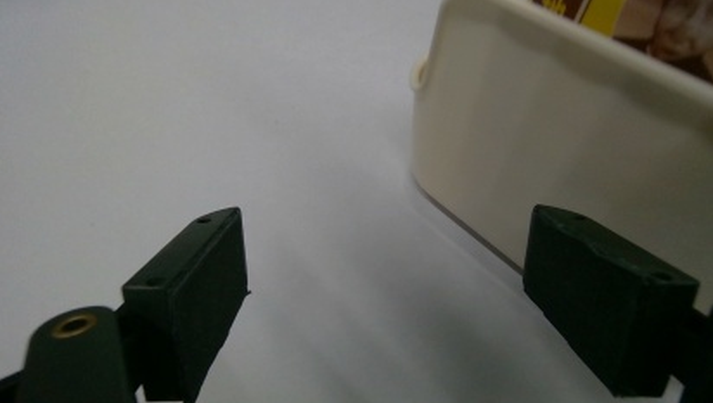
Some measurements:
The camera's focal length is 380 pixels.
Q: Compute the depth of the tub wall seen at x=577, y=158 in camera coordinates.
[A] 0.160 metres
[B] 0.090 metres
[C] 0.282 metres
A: [B] 0.090 metres
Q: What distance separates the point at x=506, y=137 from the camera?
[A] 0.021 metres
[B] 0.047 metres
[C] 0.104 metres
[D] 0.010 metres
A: [C] 0.104 metres
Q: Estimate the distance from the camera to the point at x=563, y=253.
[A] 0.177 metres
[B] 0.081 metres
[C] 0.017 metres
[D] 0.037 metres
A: [B] 0.081 metres
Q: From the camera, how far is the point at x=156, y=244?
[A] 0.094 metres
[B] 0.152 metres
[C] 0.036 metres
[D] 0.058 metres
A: [B] 0.152 metres
